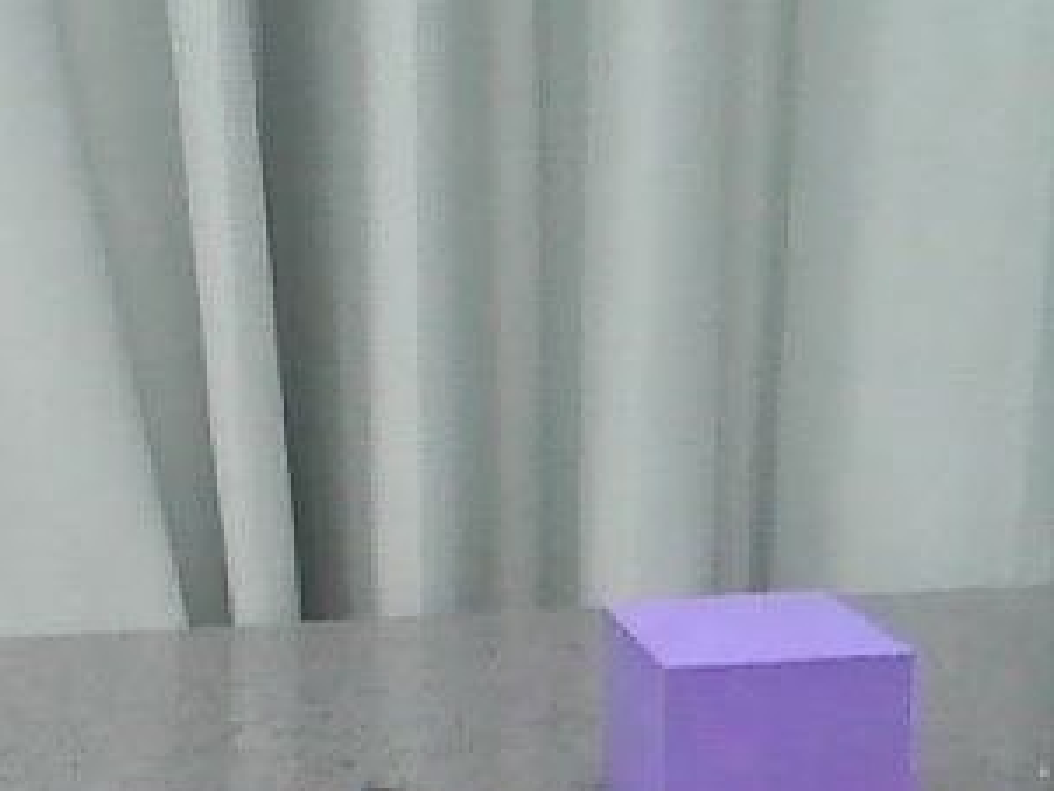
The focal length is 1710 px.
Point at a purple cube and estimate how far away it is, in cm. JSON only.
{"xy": [758, 708], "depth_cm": 40.4}
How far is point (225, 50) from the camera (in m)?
0.608
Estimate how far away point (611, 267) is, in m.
0.659
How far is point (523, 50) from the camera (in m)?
0.648
